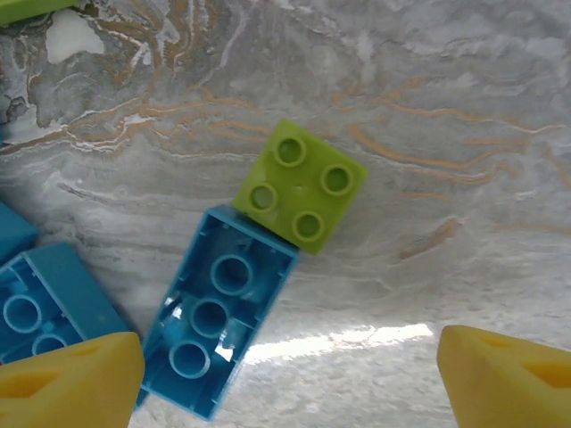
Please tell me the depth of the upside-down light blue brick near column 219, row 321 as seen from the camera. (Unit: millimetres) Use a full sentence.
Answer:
Judging by eye, the upside-down light blue brick near column 219, row 321 is 114 mm from the camera.
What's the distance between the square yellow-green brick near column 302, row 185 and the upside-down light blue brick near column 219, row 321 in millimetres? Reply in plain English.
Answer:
Straight-line distance, the square yellow-green brick near column 302, row 185 to the upside-down light blue brick near column 219, row 321: 52 mm.
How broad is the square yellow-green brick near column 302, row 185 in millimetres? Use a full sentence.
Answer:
The square yellow-green brick near column 302, row 185 is approximately 31 mm in width.
